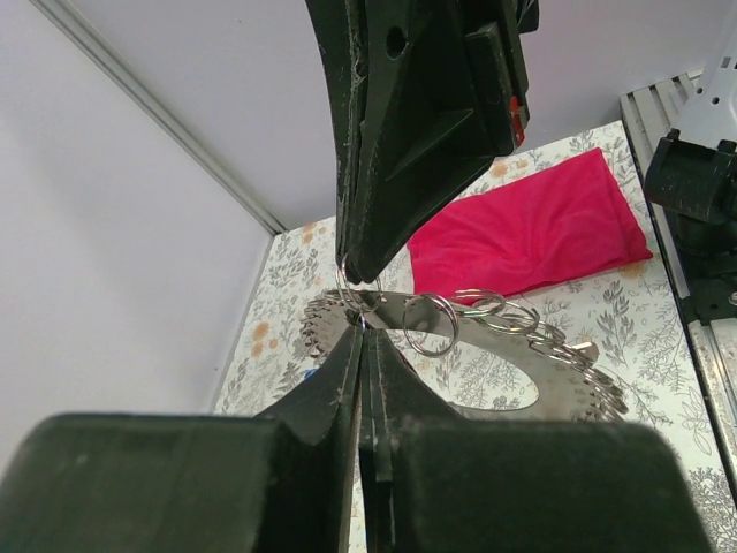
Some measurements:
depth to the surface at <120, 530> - 0.029 m.
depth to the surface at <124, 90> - 0.789 m.
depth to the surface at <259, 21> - 0.690 m.
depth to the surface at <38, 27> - 0.681 m.
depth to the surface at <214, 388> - 0.829 m.
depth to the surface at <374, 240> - 0.158 m.
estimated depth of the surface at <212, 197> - 0.921 m.
